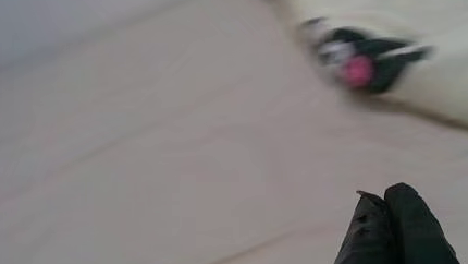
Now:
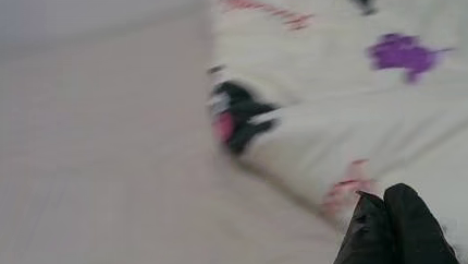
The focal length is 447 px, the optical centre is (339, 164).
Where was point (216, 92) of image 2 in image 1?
[325, 41]
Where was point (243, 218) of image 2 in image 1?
[404, 151]
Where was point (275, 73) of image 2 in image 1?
[377, 13]
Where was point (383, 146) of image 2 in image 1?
out of view
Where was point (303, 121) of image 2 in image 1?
[455, 42]
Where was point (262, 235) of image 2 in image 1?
[432, 161]
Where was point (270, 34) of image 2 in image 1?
out of view
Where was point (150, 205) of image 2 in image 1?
[301, 160]
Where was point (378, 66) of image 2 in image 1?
out of view
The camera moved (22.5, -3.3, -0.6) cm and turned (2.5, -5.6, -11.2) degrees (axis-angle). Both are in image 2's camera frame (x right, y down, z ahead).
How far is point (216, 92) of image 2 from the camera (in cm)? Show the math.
In image 1: (325, 41)
Lens distortion: small
With the camera's turn undone = (325, 41) rotated by (-2.5, 5.6, 11.2) degrees = (391, 65)
Shift in x = 391 - 216 = 175 px
Pixels from centre = 391 - 339 = 52 px
Depth = (focal length * move right - pixels from centre * move ahead) / shift = (447 * 22.5 - 52 * (-0.6)) / 175 = (10057.5 - (-31.2)) / 175 = 10088.7 / 175 = 57.6 cm
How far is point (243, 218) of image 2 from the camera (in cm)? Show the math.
In image 1: (404, 151)
Lens distortion: small
With the camera's turn undone = (404, 151) rotated by (-2.5, 5.6, 11.2) degrees = (449, 188)
Shift in x = 449 - 243 = 206 px
Pixels from centre = 449 - 339 = 110 px
Depth = (focal length * move right - pixels from centre * move ahead) / shift = (447 * 22.5 - 110 * (-0.6)) / 206 = (10057.5 - (-66)) / 206 = 10123.5 / 206 = 49.1 cm
